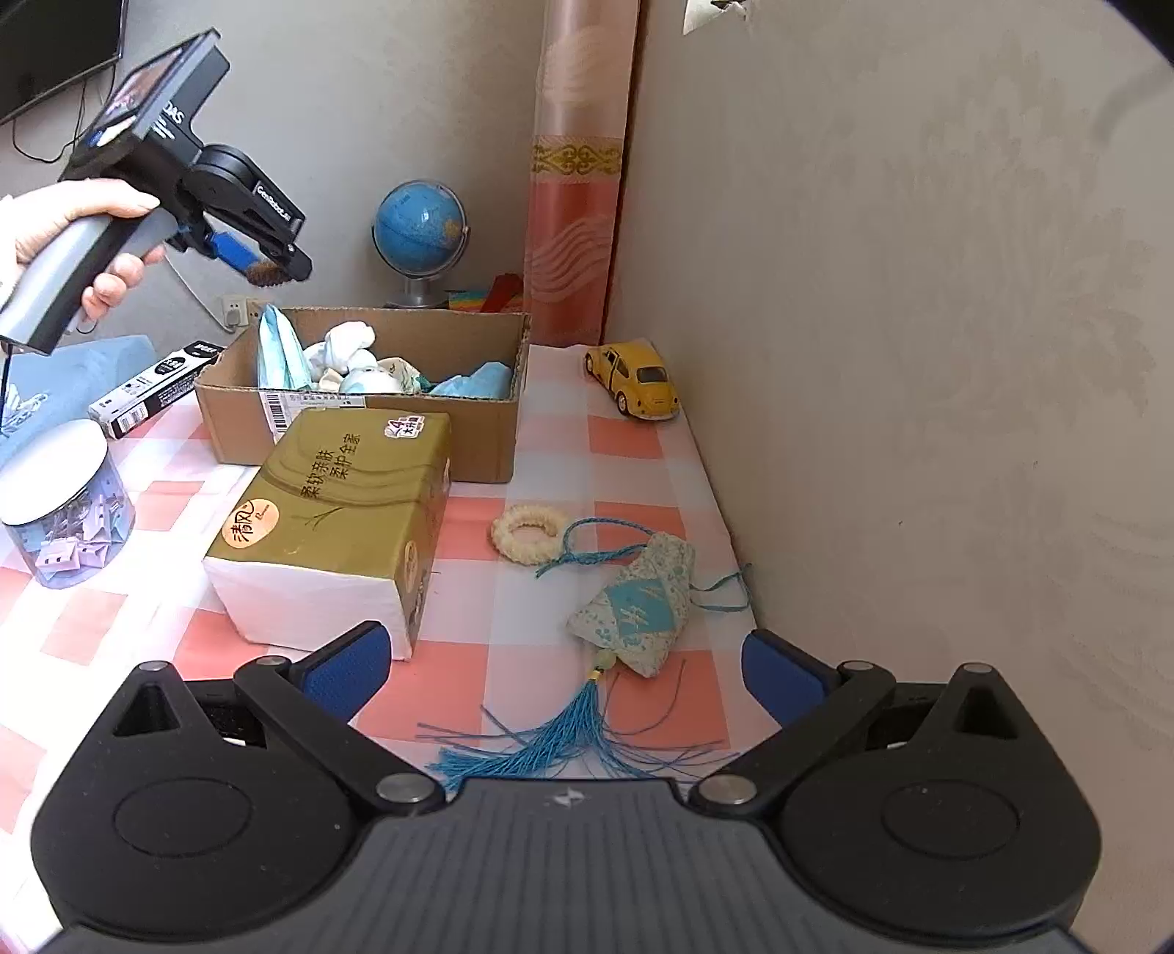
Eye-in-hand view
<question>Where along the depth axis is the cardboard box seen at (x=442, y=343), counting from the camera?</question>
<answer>0.425 m</answer>
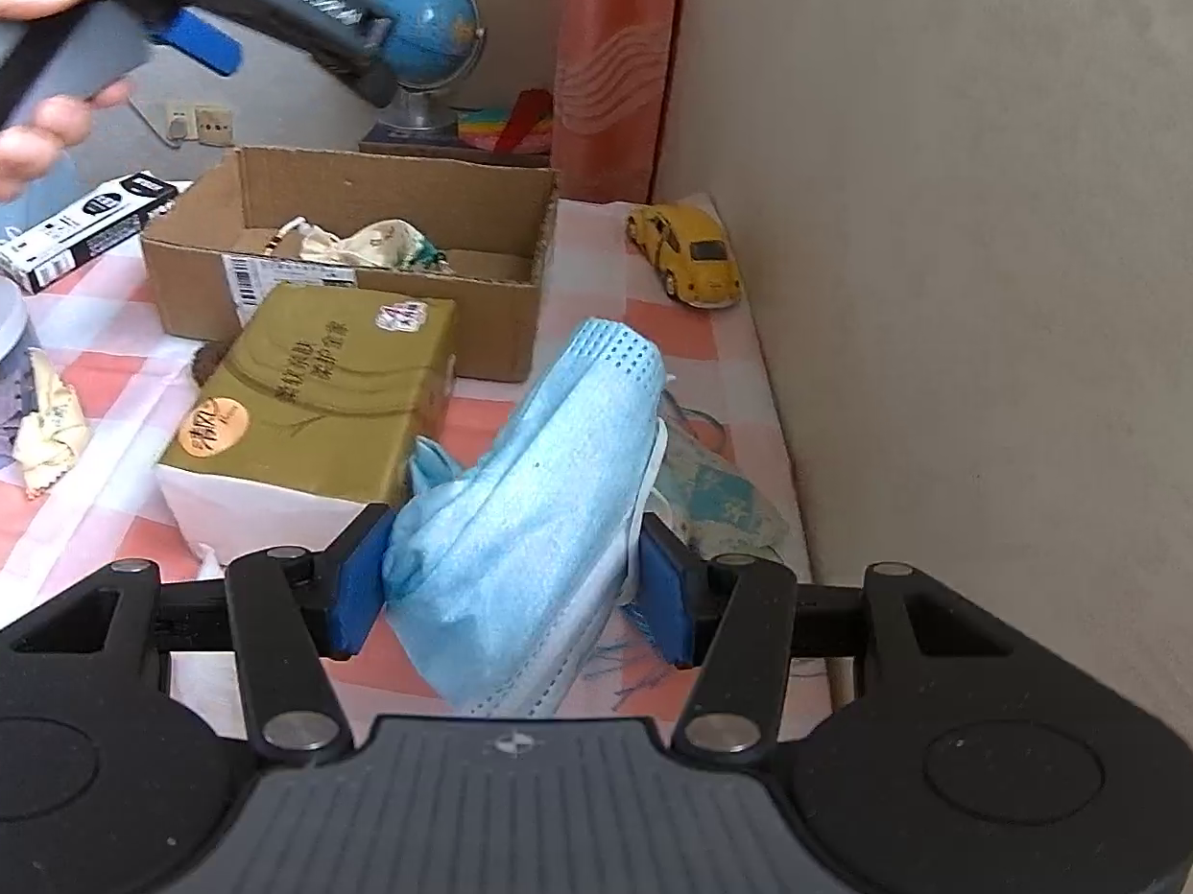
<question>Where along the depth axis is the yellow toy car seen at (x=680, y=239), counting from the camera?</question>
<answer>0.458 m</answer>
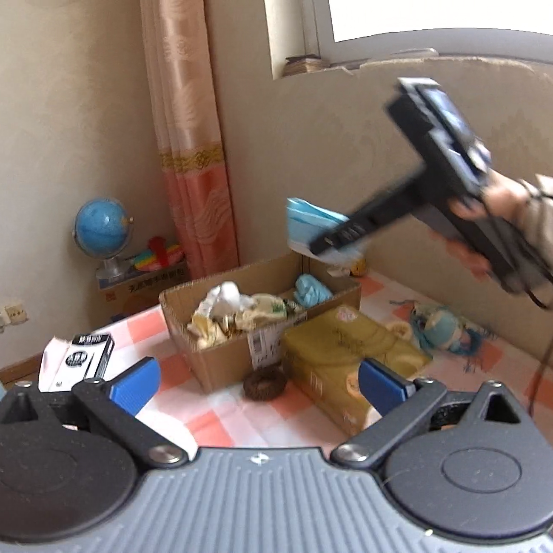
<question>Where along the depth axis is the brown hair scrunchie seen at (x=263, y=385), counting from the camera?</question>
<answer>0.344 m</answer>
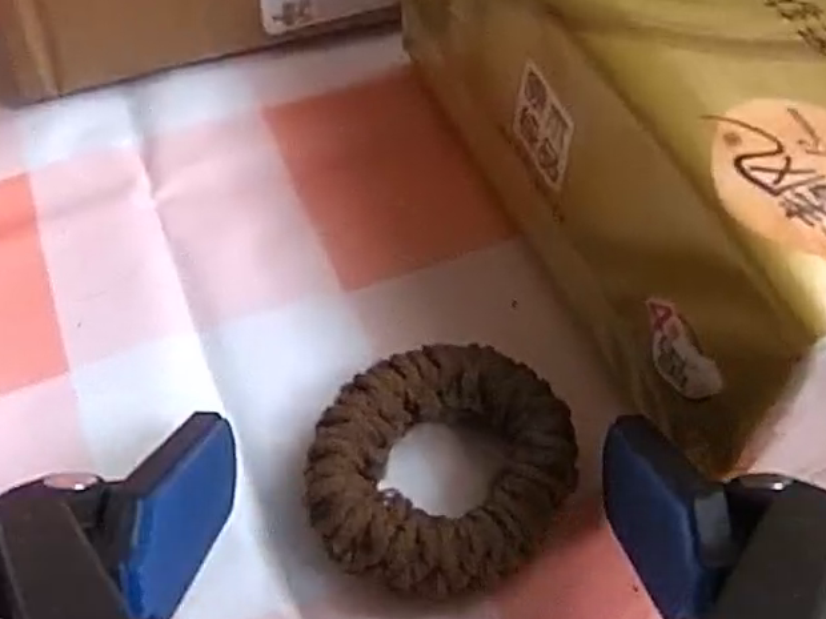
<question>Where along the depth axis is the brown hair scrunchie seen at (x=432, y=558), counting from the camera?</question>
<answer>0.150 m</answer>
